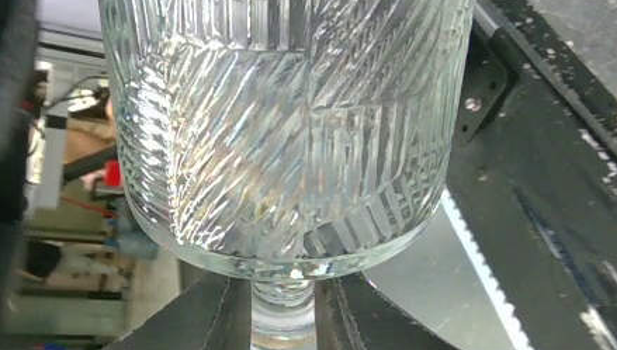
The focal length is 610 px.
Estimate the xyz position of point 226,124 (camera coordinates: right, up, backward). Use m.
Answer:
(-0.012, 0.008, -0.093)

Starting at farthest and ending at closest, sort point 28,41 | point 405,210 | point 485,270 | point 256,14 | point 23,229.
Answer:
point 485,270, point 23,229, point 28,41, point 405,210, point 256,14

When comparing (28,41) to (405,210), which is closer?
(405,210)

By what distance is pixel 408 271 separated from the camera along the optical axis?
517 millimetres

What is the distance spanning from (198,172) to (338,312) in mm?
31

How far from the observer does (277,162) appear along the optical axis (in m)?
0.095

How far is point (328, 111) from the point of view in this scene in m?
0.092

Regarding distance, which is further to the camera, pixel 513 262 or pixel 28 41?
pixel 513 262

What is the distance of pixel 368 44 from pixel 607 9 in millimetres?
334

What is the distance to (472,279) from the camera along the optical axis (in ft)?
1.444

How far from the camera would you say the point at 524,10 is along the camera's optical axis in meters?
0.431

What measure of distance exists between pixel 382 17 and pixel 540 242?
0.334m

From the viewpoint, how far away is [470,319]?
437 mm

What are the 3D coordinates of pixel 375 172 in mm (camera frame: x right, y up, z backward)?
(11, 0, -100)

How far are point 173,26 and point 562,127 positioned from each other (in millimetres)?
345

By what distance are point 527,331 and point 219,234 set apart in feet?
1.094

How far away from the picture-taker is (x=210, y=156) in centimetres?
9.6

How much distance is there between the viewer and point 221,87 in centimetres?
9.0

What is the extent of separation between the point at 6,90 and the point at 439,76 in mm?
93

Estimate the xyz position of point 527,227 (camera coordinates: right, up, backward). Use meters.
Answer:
(0.142, -0.034, -0.398)

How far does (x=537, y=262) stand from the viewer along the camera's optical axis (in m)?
0.386

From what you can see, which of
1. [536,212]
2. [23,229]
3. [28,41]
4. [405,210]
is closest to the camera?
[405,210]

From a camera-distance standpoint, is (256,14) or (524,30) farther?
(524,30)
